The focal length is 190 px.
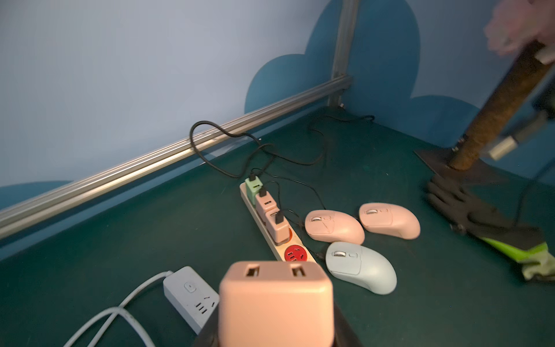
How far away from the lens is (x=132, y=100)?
37.4 centimetres

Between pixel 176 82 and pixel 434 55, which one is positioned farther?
pixel 434 55

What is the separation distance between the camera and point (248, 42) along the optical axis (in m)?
0.458

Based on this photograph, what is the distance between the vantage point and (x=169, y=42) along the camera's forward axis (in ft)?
1.201

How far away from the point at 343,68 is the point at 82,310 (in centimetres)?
85.6

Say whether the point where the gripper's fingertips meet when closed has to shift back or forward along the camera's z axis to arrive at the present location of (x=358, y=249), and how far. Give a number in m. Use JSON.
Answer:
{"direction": "forward", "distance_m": 0.208}

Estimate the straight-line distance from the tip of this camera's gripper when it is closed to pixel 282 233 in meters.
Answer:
0.202

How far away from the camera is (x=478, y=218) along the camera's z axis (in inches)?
14.13

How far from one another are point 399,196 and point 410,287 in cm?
18.5

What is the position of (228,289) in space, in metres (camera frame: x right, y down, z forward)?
(-0.016, 0.032, 0.066)

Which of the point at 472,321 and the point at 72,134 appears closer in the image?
the point at 472,321

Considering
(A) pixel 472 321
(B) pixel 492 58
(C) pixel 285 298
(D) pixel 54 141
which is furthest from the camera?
(B) pixel 492 58

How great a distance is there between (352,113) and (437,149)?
0.985 ft

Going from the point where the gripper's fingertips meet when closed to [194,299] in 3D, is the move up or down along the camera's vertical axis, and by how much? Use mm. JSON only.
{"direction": "down", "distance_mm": 92}

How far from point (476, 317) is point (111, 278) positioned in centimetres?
55.3

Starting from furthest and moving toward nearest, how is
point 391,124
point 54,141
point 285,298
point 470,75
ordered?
point 391,124 > point 470,75 > point 54,141 > point 285,298

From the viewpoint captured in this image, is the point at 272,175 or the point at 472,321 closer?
the point at 472,321

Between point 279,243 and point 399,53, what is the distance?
616 mm

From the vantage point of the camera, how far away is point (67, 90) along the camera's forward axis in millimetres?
315

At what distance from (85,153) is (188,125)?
196 millimetres

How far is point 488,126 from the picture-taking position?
39.4cm

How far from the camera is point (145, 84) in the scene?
37.6 cm

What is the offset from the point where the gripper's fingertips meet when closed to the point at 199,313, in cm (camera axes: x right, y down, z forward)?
(-9.7, 10.2, 15.6)

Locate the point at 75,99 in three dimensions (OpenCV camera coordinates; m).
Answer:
(-0.333, -0.139, 0.325)

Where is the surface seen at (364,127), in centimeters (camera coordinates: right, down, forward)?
(28.5, -17.8, 61.5)

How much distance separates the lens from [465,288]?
0.294m

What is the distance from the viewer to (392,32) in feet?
1.799
